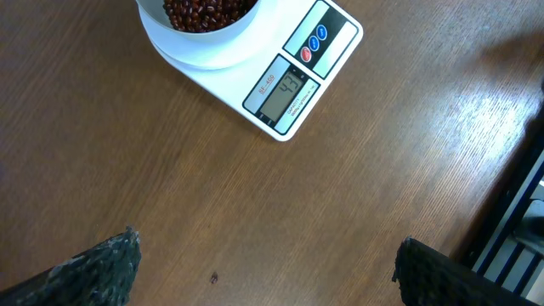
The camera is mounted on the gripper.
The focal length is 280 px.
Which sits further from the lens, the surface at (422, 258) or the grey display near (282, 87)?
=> The farther one is the grey display near (282, 87).
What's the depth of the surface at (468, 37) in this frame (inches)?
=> Roughly 12.1 in from the viewpoint.
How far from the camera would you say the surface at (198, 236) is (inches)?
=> 12.0 in from the camera.
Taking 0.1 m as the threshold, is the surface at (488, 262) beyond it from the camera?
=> Yep.
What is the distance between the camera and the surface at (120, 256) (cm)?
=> The camera is 8.3 cm from the surface at (120, 256).
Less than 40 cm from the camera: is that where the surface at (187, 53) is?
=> Yep.
